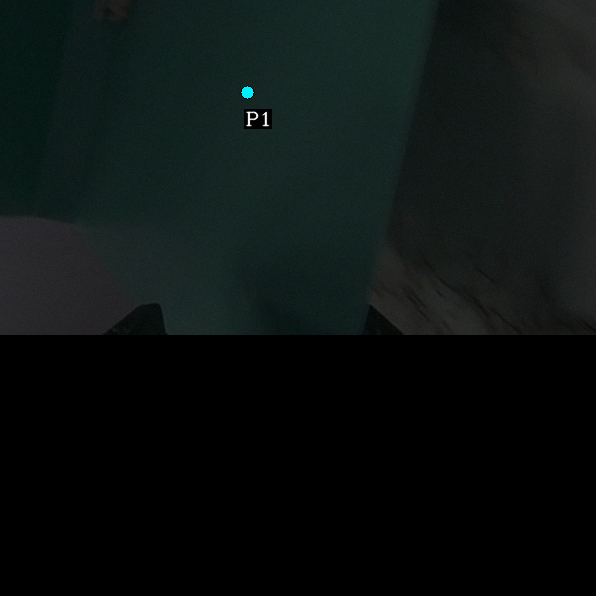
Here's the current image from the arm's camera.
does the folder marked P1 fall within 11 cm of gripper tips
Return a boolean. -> True
